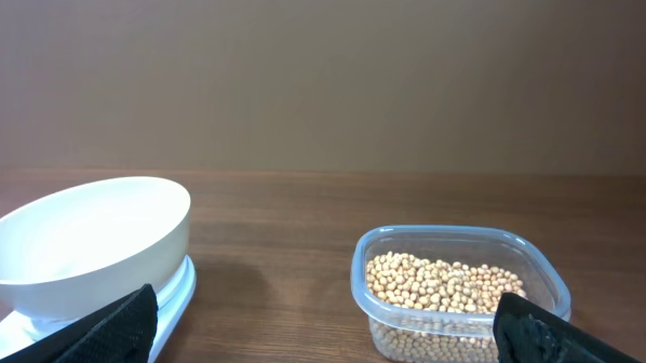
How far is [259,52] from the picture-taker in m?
0.563

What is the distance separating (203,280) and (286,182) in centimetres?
25.7

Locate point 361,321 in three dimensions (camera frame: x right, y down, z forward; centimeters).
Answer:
(3.6, 13.1, 32.7)

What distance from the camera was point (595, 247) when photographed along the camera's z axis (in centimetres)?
41.8

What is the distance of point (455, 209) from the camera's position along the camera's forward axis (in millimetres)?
509

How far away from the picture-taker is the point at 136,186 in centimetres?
37.7

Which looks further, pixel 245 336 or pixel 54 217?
pixel 54 217

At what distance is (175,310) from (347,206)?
0.278m

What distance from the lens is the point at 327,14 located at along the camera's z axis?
0.528m

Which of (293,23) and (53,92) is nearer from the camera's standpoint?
(293,23)

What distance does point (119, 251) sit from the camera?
0.367m

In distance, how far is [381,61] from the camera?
55.1 centimetres

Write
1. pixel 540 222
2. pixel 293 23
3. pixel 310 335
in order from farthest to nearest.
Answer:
pixel 293 23, pixel 540 222, pixel 310 335

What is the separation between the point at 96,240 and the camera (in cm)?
36.8

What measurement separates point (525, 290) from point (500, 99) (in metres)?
0.361

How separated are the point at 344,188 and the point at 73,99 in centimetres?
51.2

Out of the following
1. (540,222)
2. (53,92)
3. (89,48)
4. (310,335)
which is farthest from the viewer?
(53,92)

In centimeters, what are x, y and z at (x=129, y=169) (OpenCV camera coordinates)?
(-37.4, -2.4, 67.8)

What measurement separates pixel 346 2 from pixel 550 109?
367 mm

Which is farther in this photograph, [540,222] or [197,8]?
[197,8]

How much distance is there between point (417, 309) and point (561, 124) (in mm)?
477

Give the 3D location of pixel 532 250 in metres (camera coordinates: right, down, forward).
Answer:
(0.182, 0.060, 0.301)

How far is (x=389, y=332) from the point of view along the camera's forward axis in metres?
0.262
